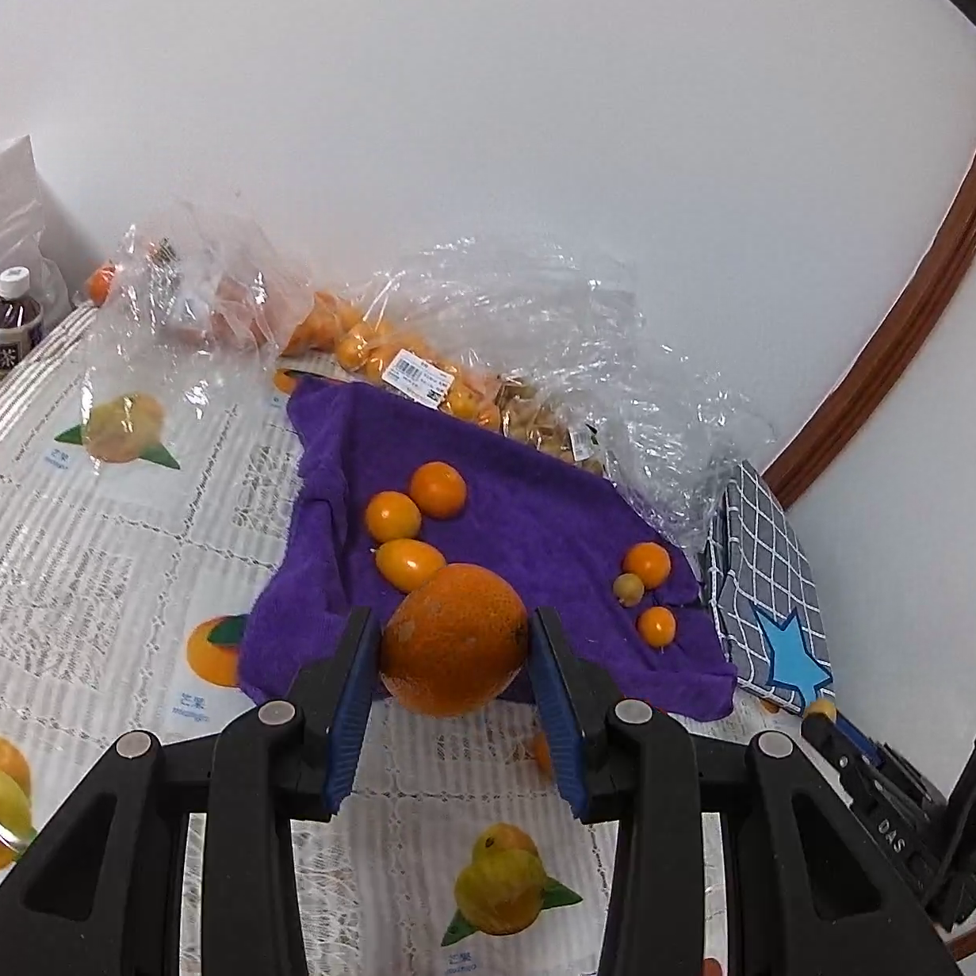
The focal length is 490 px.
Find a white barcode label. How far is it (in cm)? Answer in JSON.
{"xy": [414, 376], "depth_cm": 43.4}
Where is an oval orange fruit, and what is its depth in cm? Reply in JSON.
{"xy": [392, 515], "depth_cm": 29.2}
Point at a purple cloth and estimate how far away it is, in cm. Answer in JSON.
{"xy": [550, 526], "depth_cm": 40.9}
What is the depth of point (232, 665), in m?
0.207
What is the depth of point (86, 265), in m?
0.401
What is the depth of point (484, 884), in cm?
18.3
